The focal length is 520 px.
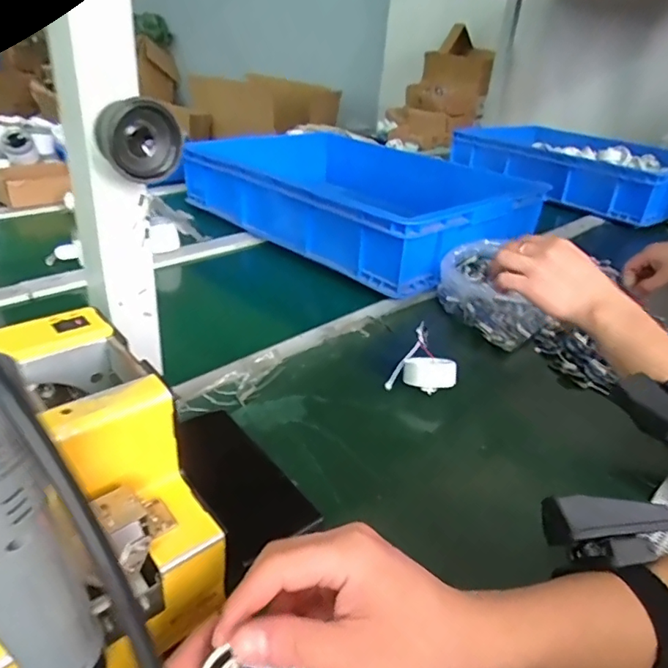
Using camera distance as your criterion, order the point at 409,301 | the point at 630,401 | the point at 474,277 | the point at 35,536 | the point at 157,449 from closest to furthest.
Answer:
the point at 35,536
the point at 157,449
the point at 630,401
the point at 409,301
the point at 474,277

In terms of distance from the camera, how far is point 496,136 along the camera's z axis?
138.2cm

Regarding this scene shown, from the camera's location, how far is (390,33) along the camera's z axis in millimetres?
2553

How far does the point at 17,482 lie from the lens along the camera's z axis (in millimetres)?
152

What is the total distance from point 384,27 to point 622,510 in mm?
2737

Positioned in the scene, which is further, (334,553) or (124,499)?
(124,499)

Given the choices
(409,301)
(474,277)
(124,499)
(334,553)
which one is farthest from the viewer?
(474,277)

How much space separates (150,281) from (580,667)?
1.269 feet

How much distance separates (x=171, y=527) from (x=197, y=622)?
64mm

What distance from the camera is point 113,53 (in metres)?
0.337

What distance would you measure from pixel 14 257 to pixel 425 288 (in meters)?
0.822

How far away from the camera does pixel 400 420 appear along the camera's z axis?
53.6 cm

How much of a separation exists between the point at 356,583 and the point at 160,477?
0.137 metres

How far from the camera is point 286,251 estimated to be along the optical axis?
87.8 centimetres

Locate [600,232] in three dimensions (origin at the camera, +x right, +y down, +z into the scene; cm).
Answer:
(57.4, -21.8, 111.6)

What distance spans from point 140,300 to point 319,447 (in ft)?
0.670

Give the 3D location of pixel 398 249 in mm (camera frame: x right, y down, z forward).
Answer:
(89, -116, 714)

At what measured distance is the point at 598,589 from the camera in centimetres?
29.1

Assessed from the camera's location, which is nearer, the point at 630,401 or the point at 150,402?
the point at 150,402

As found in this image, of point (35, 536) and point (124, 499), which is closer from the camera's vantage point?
point (35, 536)

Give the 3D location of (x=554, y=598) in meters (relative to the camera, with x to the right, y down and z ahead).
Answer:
(0.121, 0.145, 0.285)

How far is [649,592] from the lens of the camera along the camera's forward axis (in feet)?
0.945

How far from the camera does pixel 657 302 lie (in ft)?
2.731
